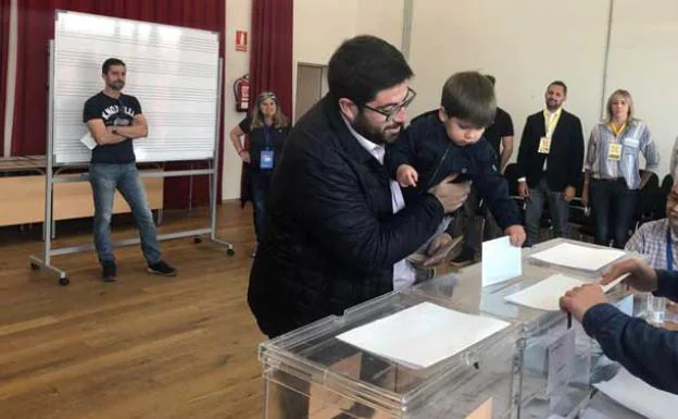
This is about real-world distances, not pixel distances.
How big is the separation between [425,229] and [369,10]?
24.3 ft

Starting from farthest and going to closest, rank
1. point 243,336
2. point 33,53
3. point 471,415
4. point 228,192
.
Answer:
point 228,192 > point 33,53 > point 243,336 > point 471,415

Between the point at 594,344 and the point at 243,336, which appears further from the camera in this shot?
the point at 243,336

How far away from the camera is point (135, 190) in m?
4.64

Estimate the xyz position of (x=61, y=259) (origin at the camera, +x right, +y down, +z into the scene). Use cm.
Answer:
(-211, 38, 499)

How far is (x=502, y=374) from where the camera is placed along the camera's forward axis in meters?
1.17

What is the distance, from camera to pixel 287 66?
7.86m

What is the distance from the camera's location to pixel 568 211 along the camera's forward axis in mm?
5637

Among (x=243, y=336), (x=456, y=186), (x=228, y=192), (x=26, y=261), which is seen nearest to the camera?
(x=456, y=186)

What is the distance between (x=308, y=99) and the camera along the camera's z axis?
8.72 meters

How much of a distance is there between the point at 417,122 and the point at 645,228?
98 centimetres

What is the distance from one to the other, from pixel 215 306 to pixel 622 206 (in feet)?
10.4

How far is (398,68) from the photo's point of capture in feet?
4.47

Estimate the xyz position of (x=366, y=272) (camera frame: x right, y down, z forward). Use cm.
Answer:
(6, 14, 145)

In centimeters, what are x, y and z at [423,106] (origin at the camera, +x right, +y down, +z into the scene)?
(100, -123, 782)

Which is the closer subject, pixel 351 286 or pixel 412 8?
pixel 351 286

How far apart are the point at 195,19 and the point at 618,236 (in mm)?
4671

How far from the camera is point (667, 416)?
1256 mm

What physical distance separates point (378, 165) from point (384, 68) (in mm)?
234

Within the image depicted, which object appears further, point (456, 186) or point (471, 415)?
point (456, 186)

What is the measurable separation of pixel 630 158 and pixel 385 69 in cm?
425

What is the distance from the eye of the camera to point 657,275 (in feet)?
4.90

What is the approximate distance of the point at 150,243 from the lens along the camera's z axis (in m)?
4.73
